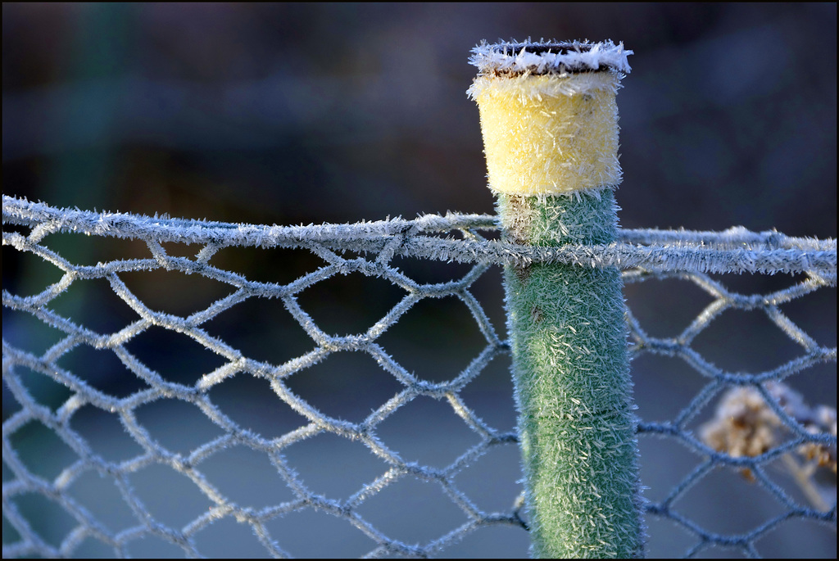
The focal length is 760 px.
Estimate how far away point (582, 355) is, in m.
0.23
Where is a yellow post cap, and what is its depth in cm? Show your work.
Position in the image: (550, 115)
Edges: (541, 42), (558, 194)
Size in pixels = sqrt((558 - 541)^2 + (194 - 42)^2) = 153 px
Real size: about 4.5 cm
Depth = focal length * real size / size in pixels = 760 * 4.5 / 153 = 22.4 cm
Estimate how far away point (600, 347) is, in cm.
23.4
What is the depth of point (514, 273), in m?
0.24
